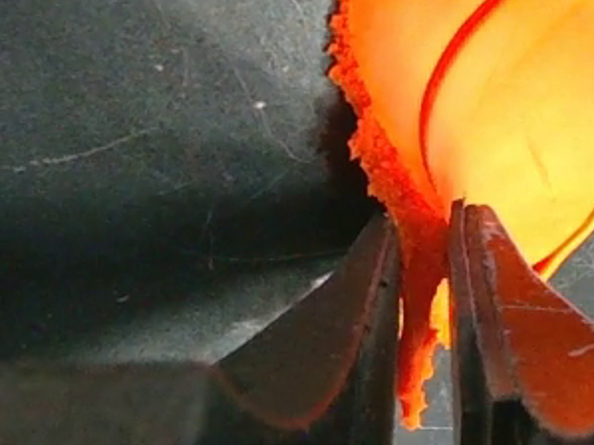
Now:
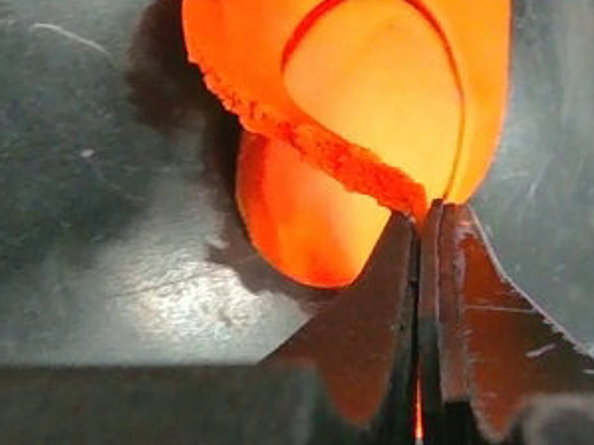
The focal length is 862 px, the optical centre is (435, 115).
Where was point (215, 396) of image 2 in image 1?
on the gripper
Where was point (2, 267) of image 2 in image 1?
[163, 212]
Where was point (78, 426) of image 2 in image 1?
on the gripper
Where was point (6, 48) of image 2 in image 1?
out of view
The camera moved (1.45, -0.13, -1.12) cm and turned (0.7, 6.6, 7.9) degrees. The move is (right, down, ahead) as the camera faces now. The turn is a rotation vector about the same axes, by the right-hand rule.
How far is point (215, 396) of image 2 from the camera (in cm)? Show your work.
Same point in image 1: it moves with the camera, so can't triangulate
Depth: about 3.4 cm
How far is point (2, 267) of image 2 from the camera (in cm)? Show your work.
Same point in image 1: (163, 212)
Lens distortion: small
Corrected for the turn = (163, 212) rotated by (-0.7, -6.6, -7.9) degrees = (67, 272)
Disparity in x = 67 - 2 = 65 px
Pixels from centre = 67 - 435 = -368 px
Depth = (focal length * move right - pixels from centre * move ahead) / disparity = (862 * 1.45 - (-368) * (-1.12)) / 65 = (1249.9 - 412.16) / 65 = 837.74 / 65 = 12.9 cm
